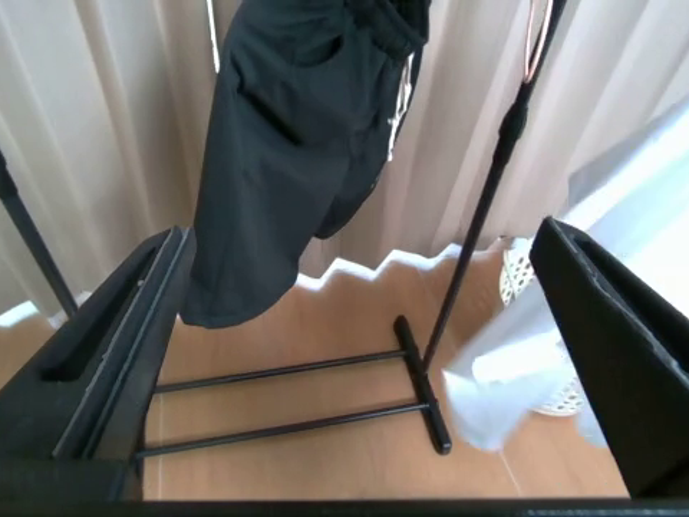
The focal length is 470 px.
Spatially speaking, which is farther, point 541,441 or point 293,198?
point 541,441

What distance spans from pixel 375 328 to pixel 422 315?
0.530ft

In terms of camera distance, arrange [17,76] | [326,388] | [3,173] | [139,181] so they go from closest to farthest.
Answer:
[3,173] → [17,76] → [139,181] → [326,388]

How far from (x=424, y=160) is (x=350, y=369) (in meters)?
0.621

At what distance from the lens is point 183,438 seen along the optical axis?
1.160 m

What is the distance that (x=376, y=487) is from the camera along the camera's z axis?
1.125 meters

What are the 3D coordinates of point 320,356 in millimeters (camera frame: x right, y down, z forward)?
(-70, 280, 1348)

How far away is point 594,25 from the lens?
43.10 inches

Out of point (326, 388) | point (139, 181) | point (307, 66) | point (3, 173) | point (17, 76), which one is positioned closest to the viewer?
point (307, 66)

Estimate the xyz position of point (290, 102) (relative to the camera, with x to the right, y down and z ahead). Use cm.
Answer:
(-5.4, -15.5, 46.6)

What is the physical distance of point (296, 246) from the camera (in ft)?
2.227

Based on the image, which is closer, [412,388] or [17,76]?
[17,76]

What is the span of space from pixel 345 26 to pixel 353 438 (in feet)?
3.277

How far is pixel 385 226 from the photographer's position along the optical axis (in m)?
1.405

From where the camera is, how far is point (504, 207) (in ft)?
4.970

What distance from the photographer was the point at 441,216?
4.747ft

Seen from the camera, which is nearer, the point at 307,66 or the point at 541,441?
the point at 307,66

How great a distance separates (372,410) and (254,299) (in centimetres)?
77.3

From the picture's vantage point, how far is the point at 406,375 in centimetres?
133.2

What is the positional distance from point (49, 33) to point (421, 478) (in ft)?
4.028

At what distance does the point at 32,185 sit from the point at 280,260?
0.778m

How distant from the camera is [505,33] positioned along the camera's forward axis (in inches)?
41.86

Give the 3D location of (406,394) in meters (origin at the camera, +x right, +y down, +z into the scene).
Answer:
(0.168, 0.369, 1.292)
